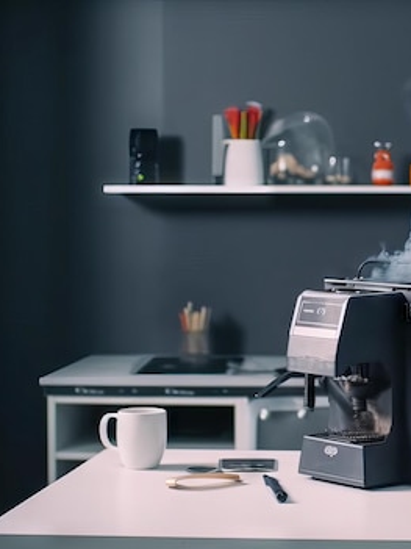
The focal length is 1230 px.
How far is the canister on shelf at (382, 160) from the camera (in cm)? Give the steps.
Edge pixels: (382, 142), (382, 185)
Physical span ≈ 16.6 cm
Span in pixels = 185 − 142 = 43 px
Depth = focal length × physical span ÷ span in pixels = 1230 × 16.6 ÷ 43 = 474.8 cm
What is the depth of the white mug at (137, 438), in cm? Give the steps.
Edge pixels: (99, 436), (167, 436)
Physical span ≈ 13.4 cm
Span in pixels = 167 − 99 = 68 px
Depth = focal length × physical span ÷ span in pixels = 1230 × 13.4 ÷ 68 = 242.4 cm
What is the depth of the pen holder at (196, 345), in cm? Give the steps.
Edge pixels: (196, 330), (196, 361)
Physical span ≈ 12.2 cm
Span in pixels = 361 − 330 = 31 px
Depth = focal length × physical span ÷ span in pixels = 1230 × 12.2 ÷ 31 = 484.1 cm
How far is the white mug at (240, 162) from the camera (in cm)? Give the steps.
Edge pixels: (243, 139), (243, 186)
Physical span ≈ 17.7 cm
Span in pixels = 186 − 139 = 47 px
Depth = focal length × physical span ÷ span in pixels = 1230 × 17.7 ÷ 47 = 463.2 cm
